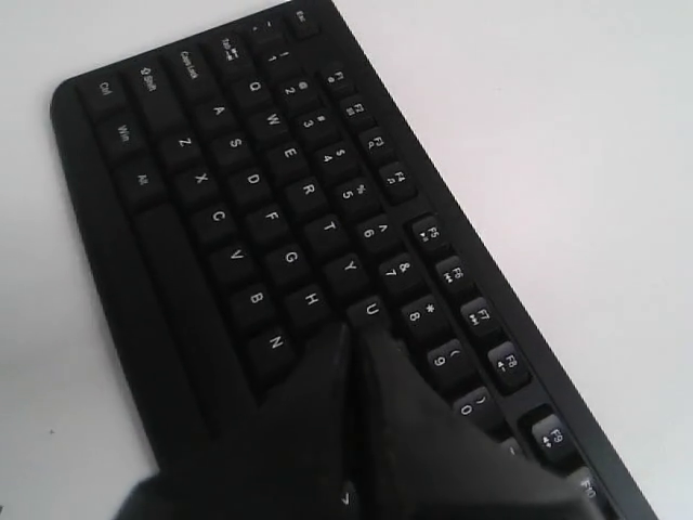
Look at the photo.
1. Which is at less depth: pixel [195, 215] or pixel [457, 433]?
Pixel [457, 433]
2. Report the point-to-point distance between pixel [172, 68] and pixel [405, 428].
Approximately 216 mm
3. What's the distance from my viewpoint to pixel [172, 68]?
Approximately 243 mm
